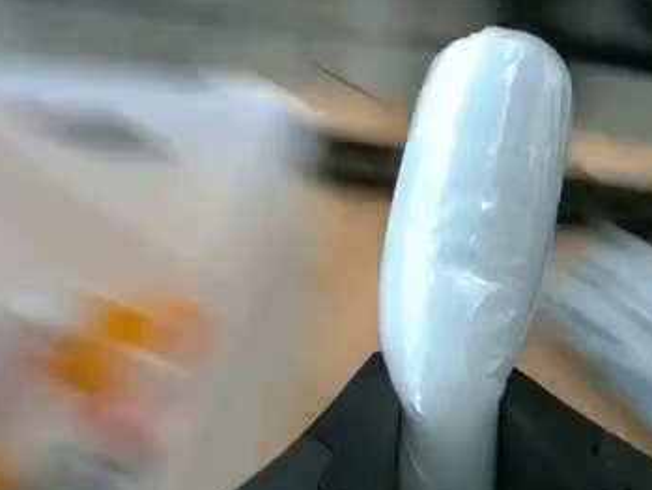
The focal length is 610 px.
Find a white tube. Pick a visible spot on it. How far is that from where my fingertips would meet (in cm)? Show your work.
Where the fingertips would meet: at (438, 381), depth ~ 11.0 cm
White tube: at (471, 230), depth ~ 9.0 cm
Ahead = object depth - fingertip depth = 9.0 - 11.0 = -2.0 cm
Right of the fingertips ~ 0.3 cm
Down from the fingertips ~ -2.6 cm
Straight-line distance = sqrt(ahead**2 + right**2 + down**2) = sqrt((-2.0)**2 + 0.3**2 + (-2.6)**2) = 3.3 cm
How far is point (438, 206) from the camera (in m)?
0.091
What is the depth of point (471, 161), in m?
0.091
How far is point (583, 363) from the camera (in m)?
0.455
